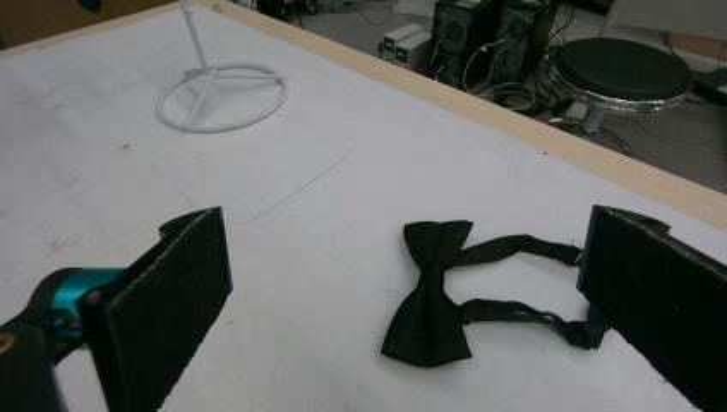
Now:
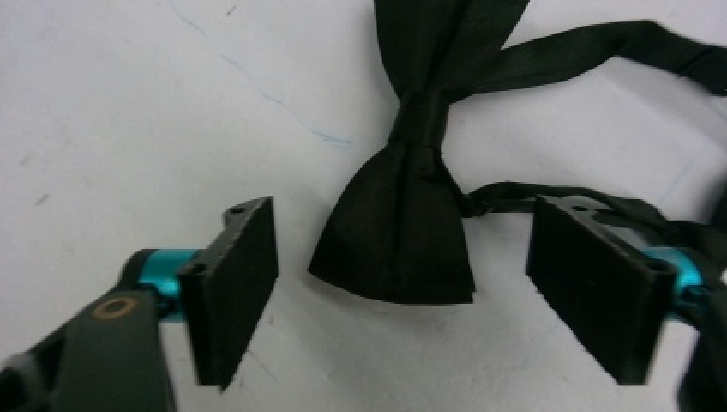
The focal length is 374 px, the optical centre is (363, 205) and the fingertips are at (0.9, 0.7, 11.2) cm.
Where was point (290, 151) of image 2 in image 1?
[365, 296]
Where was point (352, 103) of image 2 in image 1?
[396, 273]
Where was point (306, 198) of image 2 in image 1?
[375, 318]
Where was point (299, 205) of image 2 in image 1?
[371, 322]
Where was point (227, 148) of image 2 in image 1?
[332, 295]
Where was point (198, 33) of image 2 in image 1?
[317, 245]
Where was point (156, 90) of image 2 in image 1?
[296, 269]
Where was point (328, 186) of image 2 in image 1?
[386, 312]
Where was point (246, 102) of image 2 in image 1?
[342, 274]
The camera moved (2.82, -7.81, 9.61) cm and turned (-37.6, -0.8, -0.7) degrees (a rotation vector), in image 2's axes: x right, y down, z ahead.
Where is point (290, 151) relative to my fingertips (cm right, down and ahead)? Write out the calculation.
Same point in image 1: (365, 296)
Lens distortion: small
Corrected for the turn = (365, 296) rotated by (37.6, 0.8, 0.7) degrees = (371, 39)
Parallax in y = 39 - 151 = -112 px
Pixels from centre = 39 - 205 = -166 px
Depth = (focal length · move down - pixels from centre · move ahead) / parallax = (374 · (-7.81) - (-166) · 9.61) / (-112) = (-2920.94 - (-1595.26)) / (-112) = -1325.68 / (-112) = 11.8 cm
Right of the camera = (x - centre x) · depth / focal length = (290 - 363) · 11.8 / 374 = -2.3 cm
Down from the camera = (y - centre y) · depth / focal length = (151 - 205) · 11.8 / 374 = -1.7 cm
Offset = (right, down, depth) - fingertips = (-2.3, -1.7, 11.8) - (0.9, 0.7, 11.2) = (-3.2, -2.4, 0.6) cm
Is that point where the fingertips would close? no
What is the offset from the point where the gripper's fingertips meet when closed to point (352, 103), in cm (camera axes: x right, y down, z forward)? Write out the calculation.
Same point in image 1: (396, 273)
Lens distortion: small
Corrected for the turn = (396, 273) rotated by (37.6, 0.8, 0.7) degrees = (406, 12)
Parallax in y = 12 - 103 = -91 px
Pixels from centre = 12 - 205 = -193 px
Depth = (focal length · move down - pixels from centre · move ahead) / parallax = (374 · (-7.81) - (-193) · 9.61) / (-91) = (-2920.94 - (-1854.73)) / (-91) = -1066.21 / (-91) = 11.7 cm
Right of the camera = (x - centre x) · depth / focal length = (352 - 363) · 11.7 / 374 = -0.3 cm
Down from the camera = (y - centre y) · depth / focal length = (103 - 205) · 11.7 / 374 = -3.2 cm
Offset = (right, down, depth) - fingertips = (-0.3, -3.2, 11.7) - (0.9, 0.7, 11.2) = (-1.2, -3.9, 0.5) cm
Is that point where the fingertips would close? no
